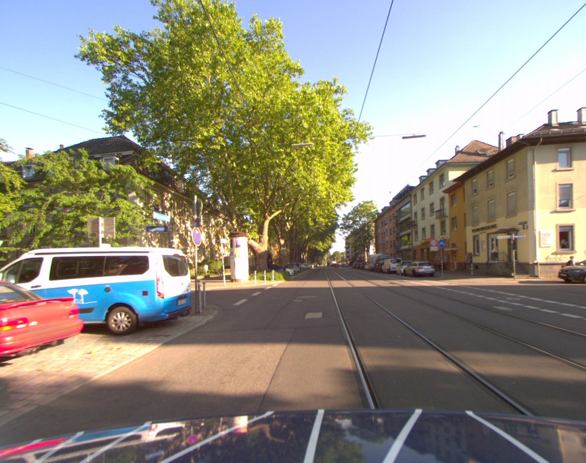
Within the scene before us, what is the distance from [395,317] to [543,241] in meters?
18.9

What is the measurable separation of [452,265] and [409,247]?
1700cm

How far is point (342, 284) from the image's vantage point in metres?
20.3

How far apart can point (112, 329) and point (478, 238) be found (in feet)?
97.3

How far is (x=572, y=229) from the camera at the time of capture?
18853 millimetres

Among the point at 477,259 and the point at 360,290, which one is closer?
the point at 360,290

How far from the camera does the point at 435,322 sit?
7.13 meters

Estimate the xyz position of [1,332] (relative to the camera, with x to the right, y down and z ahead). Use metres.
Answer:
(-4.21, 1.50, 4.51)

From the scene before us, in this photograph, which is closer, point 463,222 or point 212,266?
point 463,222

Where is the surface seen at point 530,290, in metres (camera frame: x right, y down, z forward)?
(12.09, 2.96, 13.22)

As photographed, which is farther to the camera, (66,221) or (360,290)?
(66,221)

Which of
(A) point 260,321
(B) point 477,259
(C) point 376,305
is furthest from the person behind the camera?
(B) point 477,259

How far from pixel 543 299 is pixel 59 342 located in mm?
15078

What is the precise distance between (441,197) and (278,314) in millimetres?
34844

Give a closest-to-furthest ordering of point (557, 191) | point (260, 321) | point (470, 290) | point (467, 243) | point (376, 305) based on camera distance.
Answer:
point (260, 321)
point (376, 305)
point (470, 290)
point (557, 191)
point (467, 243)

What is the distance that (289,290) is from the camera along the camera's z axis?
17.4m

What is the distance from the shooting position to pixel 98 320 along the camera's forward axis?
22.5 ft

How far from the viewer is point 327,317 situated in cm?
843

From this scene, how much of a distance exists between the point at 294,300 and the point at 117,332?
24.4ft

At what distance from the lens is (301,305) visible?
1107cm

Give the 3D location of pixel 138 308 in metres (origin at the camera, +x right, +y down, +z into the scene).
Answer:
(-3.53, 1.80, 6.87)

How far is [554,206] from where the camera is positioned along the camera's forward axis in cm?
1919

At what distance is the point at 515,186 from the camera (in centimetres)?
2120
